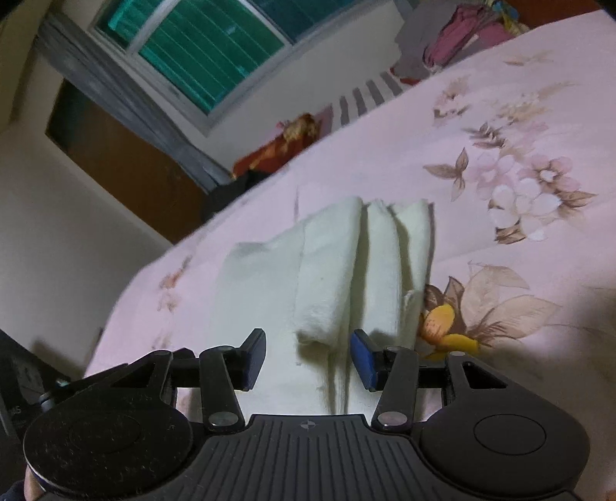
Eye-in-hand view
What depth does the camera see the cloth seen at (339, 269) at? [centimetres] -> Roughly 17.5 centimetres from the viewpoint.
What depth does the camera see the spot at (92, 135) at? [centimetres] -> Roughly 176.6 centimetres from the viewpoint.
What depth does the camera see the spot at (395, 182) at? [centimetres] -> Roughly 27.1 centimetres from the viewpoint.
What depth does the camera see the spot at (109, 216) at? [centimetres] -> Roughly 225.7 centimetres from the viewpoint.
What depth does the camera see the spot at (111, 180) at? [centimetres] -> Roughly 211.6 centimetres from the viewpoint.
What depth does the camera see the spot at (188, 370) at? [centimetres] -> Roughly 8.3 centimetres from the viewpoint.
